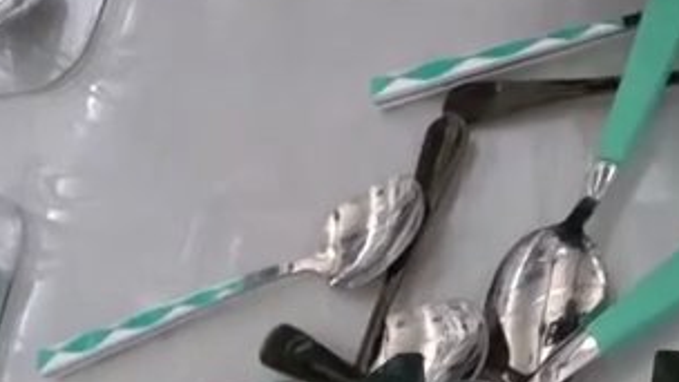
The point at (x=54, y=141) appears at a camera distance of 15.3 inches.
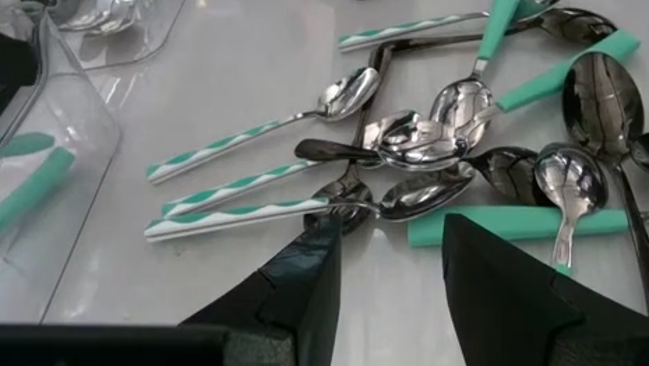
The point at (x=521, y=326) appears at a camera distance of 2.6 inches.
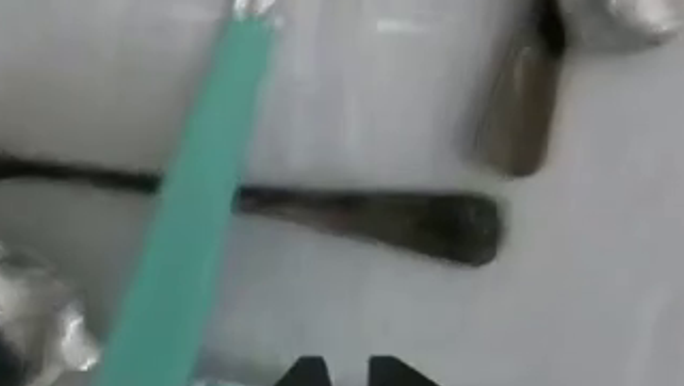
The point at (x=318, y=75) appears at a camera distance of 6.1 inches.
